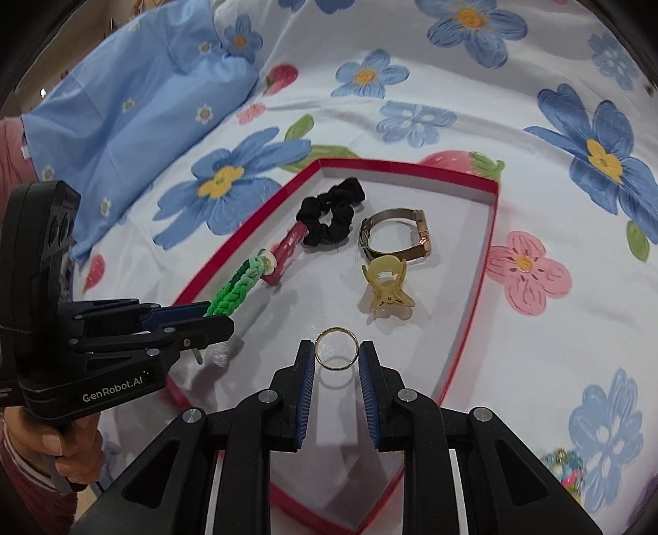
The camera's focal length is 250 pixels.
Q: Distance of pixel (183, 209) from the lens? Tell me briefly.
A: Close to 33.1 cm.
Q: Which one's further back, pixel (459, 95) or pixel (232, 84)? Answer in a sentence.
A: That's pixel (232, 84).
Q: Compared with pixel (249, 116), is pixel (420, 478) farther from the camera?
A: No
Q: Could you estimate how far pixel (203, 422) is from the camera? Tell me briefly.
A: Around 6.1 cm.
